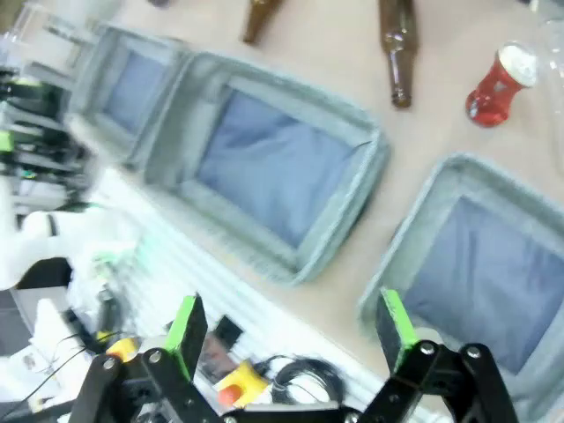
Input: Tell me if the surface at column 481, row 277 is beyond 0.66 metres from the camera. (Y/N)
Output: N
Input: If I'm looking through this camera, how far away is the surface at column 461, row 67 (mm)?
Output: Close to 353 millimetres.
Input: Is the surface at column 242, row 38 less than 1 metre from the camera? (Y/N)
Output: Y
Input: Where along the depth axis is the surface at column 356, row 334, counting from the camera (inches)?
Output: It's 15.7 inches away.
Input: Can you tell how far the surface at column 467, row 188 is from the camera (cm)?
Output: Somewhere near 33.7 centimetres.
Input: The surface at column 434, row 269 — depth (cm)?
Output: That's 35.5 centimetres.
